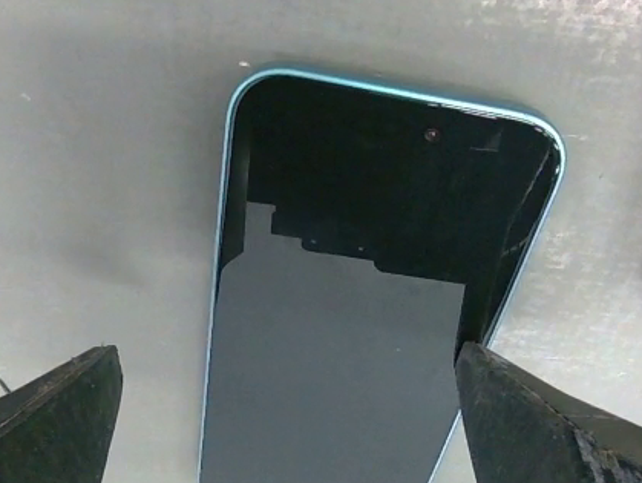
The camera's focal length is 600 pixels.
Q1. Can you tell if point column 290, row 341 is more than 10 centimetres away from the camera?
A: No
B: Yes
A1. B

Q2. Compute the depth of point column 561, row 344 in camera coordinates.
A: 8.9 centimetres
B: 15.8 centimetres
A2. B

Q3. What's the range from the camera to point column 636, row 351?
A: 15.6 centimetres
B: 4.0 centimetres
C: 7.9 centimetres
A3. A

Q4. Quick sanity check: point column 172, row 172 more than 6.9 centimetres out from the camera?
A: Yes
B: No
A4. A

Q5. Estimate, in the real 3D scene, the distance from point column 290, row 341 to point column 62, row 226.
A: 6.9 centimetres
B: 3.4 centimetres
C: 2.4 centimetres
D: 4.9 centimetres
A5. A

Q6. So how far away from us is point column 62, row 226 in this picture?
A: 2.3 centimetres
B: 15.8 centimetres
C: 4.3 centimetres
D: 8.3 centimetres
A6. B

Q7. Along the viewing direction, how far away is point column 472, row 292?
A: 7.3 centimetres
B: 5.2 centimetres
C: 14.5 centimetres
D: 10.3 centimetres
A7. C

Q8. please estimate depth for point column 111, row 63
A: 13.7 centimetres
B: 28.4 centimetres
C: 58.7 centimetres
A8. A

